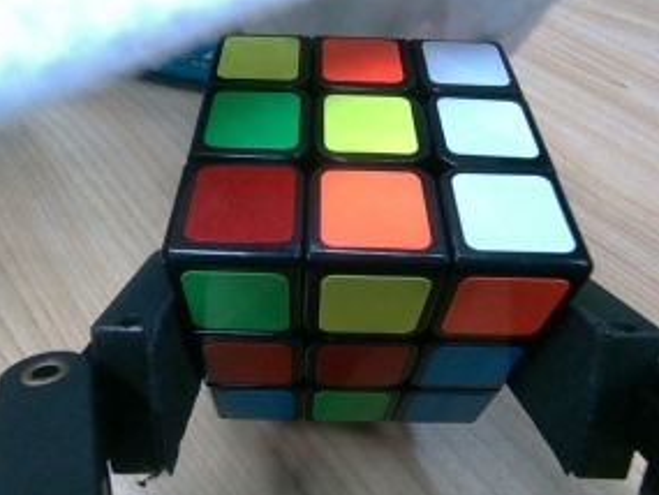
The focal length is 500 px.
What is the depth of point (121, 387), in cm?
6.8
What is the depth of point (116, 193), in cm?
18.1
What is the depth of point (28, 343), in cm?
14.2
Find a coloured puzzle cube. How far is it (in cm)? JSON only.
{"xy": [378, 260], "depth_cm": 6.4}
